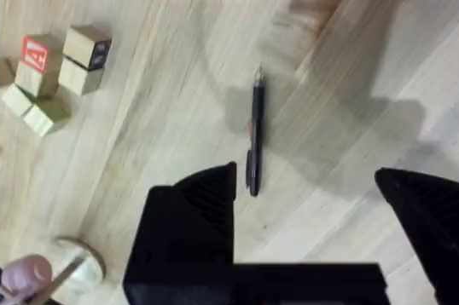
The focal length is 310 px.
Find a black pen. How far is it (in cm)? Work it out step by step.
Location: (256, 135)
Endpoints: (251, 195), (260, 71)
Size in the image = sqrt((260 - 251)**2 + (195 - 71)**2) = 124 px
Physical size ~ 13.6 cm
Distance from the camera = focal length * physical size / size in the image = 310 * 13.6 / 124 = 34.0 cm
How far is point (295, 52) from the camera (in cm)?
29.2
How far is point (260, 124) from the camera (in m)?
0.322
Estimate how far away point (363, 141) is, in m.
0.312
